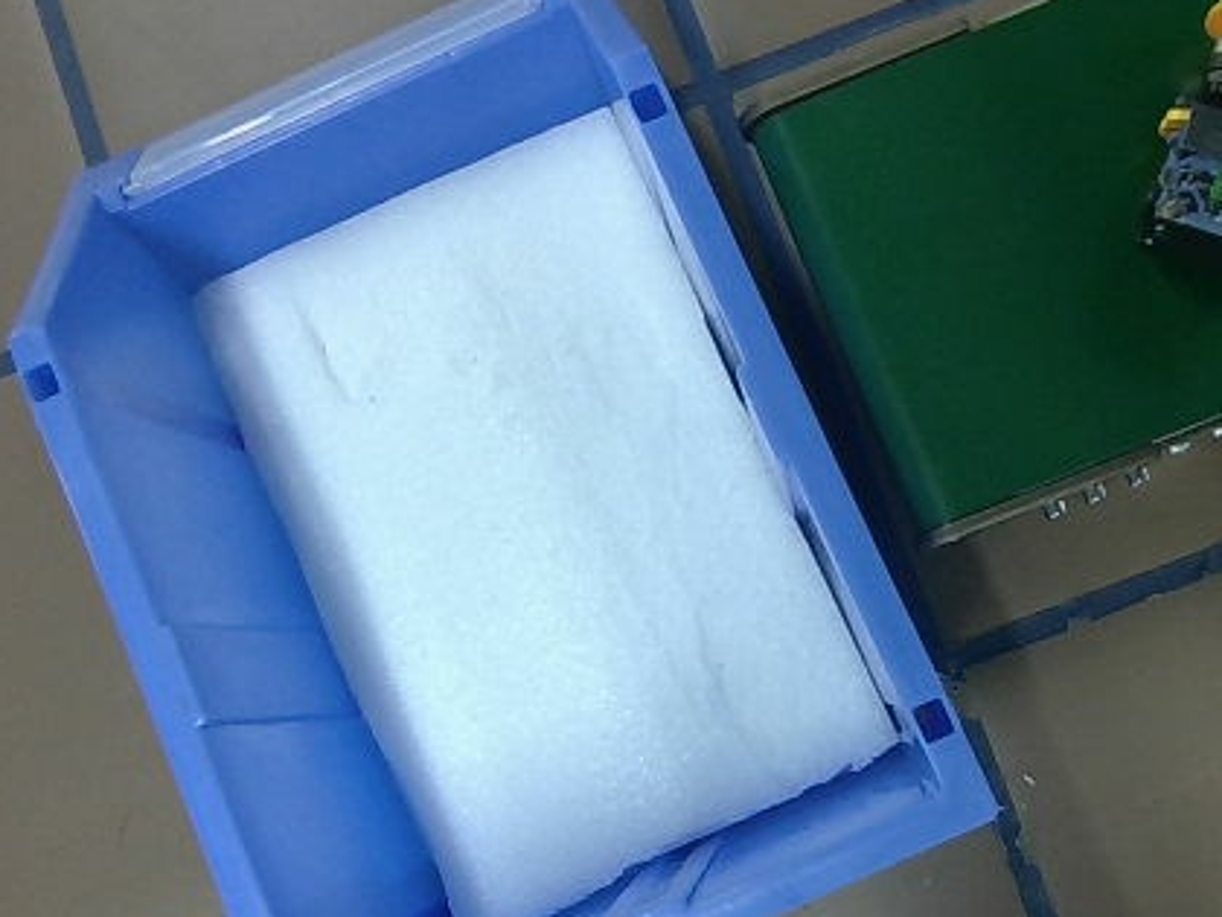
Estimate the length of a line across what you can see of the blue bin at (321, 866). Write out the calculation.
Real size ≈ 20.2 cm
Edges: (137, 671), (796, 378)
Apparent size = √((796 − 137)² + (671 − 378)²) = 721 px
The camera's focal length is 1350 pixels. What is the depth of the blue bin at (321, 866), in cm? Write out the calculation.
Distance = focal length × real size ÷ apparent size = 1350 × 20.2 ÷ 721 = 37.8 cm
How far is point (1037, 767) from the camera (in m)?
0.485
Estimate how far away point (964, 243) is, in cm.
43.4
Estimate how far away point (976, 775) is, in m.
0.350
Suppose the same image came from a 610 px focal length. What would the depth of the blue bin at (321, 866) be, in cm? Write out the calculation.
Distance = focal length × real size ÷ apparent size = 610 × 20.2 ÷ 721 = 17.1 cm
